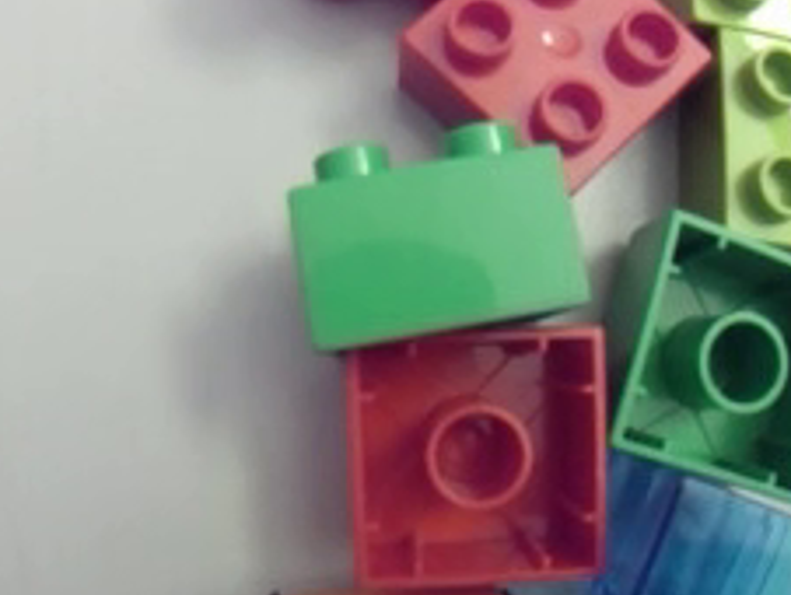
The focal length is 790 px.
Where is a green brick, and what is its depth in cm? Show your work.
Location: (435, 243)
Edge pixels: (295, 256), (567, 208)
Span in the image = √((567 - 295)² + (256 - 208)²) = 276 px
Actual span ≈ 3.1 cm
Distance = focal length × actual span / span in the image = 790 × 3.1 / 276 = 8.9 cm
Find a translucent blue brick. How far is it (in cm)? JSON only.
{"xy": [729, 575], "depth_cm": 9.2}
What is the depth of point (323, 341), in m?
0.086
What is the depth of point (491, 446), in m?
0.100
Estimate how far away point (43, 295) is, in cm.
11.8
